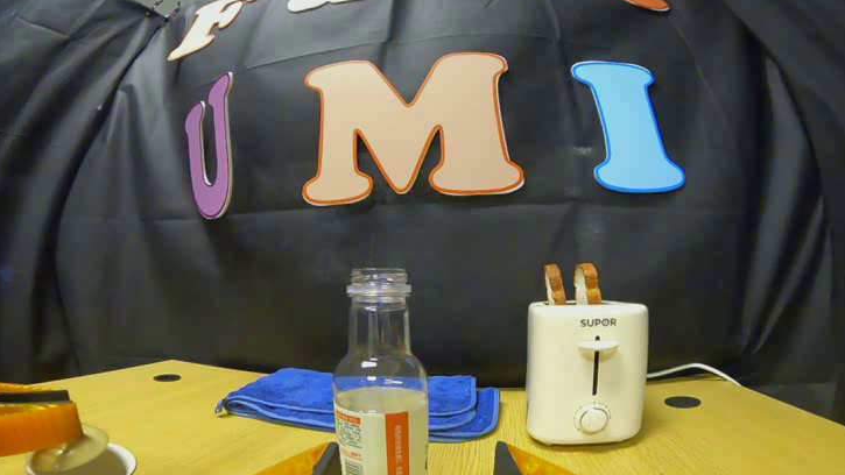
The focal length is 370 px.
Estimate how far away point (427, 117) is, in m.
0.604
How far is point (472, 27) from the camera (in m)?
0.586
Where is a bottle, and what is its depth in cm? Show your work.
Location: (380, 406)
Endpoints: (333, 401), (426, 394)
Size in the image = sqrt((426 - 333)**2 + (401 - 394)**2) = 93 px
Physical size ~ 5.8 cm
Depth = focal length * physical size / size in the image = 370 * 5.8 / 93 = 23.1 cm
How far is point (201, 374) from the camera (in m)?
0.644
